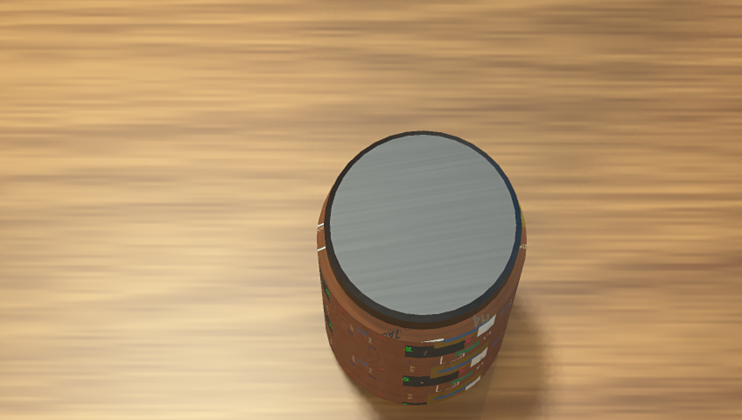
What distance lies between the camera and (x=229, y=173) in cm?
86.4

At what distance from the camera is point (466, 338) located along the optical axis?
0.730 m

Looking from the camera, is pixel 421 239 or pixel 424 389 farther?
pixel 424 389

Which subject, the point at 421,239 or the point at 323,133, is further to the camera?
the point at 323,133

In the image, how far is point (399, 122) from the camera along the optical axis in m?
0.869

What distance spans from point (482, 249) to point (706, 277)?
0.174 m

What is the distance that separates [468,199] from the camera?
71.0cm

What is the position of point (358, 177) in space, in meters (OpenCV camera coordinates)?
(-0.004, -0.011, 0.712)

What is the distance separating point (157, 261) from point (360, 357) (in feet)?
0.370

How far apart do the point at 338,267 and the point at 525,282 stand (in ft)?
0.534

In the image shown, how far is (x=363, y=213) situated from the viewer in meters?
0.709

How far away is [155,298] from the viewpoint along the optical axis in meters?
0.851

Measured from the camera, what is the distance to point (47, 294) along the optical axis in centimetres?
85.1

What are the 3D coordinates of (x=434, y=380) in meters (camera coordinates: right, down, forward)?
(0.022, 0.060, 0.786)

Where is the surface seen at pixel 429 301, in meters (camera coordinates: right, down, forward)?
(0.018, 0.029, 0.702)

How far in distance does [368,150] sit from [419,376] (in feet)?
0.332

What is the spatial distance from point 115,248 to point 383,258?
182 mm

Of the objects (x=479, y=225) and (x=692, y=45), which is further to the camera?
(x=692, y=45)

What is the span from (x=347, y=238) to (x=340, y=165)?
159 mm

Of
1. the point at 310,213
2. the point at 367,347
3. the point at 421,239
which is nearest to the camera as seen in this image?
the point at 421,239

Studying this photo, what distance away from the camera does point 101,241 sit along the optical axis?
2.811ft

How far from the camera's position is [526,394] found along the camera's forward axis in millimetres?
841

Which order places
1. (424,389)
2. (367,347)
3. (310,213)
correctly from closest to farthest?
(367,347) < (424,389) < (310,213)
